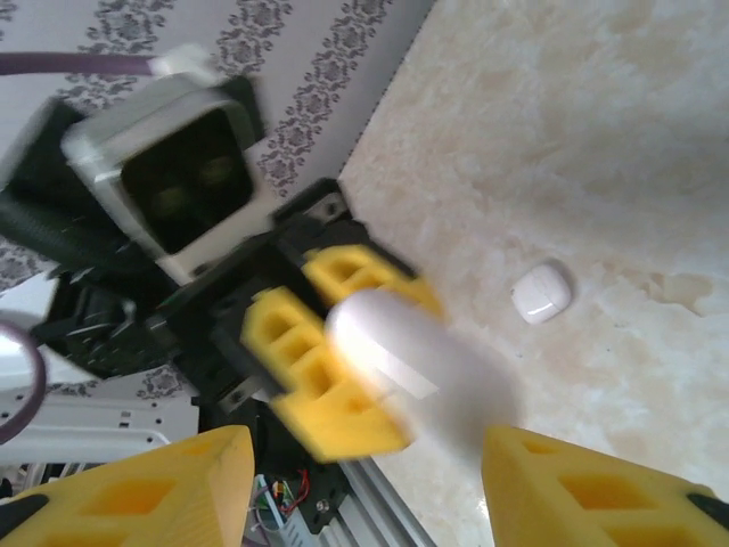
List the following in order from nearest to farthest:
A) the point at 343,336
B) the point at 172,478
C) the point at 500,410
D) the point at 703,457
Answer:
1. the point at 172,478
2. the point at 500,410
3. the point at 343,336
4. the point at 703,457

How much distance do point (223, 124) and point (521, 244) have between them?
351 mm

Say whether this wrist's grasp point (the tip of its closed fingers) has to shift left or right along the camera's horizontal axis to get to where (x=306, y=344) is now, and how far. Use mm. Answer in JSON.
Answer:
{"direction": "left", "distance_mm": 19}

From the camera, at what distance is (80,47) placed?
55.7cm

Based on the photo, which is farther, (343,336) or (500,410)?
(343,336)

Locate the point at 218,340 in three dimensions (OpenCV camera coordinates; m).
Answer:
(-0.048, 0.020, 0.147)

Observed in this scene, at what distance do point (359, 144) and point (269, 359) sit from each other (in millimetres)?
626

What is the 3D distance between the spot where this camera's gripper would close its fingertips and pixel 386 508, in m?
0.391

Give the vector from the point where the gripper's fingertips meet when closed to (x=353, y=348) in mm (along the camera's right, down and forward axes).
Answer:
(-4, -16, 31)

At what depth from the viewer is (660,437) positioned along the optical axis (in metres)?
0.293

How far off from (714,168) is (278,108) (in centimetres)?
57.8

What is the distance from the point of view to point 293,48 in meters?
0.684

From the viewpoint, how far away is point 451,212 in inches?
20.05

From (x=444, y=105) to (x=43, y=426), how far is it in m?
0.559

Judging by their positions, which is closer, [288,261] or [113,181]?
[113,181]

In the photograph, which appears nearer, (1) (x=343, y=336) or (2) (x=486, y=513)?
(1) (x=343, y=336)

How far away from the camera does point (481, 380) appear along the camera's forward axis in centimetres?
10.6

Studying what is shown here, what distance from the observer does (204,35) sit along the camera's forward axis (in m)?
0.620

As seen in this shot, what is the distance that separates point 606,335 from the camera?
1.115ft

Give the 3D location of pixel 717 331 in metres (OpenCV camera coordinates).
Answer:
(0.231, 0.035, 0.291)

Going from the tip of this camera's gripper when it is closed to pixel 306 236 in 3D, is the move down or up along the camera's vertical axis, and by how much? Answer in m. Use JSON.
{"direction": "up", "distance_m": 0.051}

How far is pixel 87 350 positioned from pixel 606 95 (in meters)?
0.467

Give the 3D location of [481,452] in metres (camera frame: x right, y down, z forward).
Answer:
(0.027, 0.040, 0.103)

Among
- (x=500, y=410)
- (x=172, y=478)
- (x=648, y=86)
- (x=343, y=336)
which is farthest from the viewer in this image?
(x=648, y=86)

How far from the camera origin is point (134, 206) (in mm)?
125

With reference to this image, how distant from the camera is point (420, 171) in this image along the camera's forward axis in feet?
1.890

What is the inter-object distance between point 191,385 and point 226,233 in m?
0.059
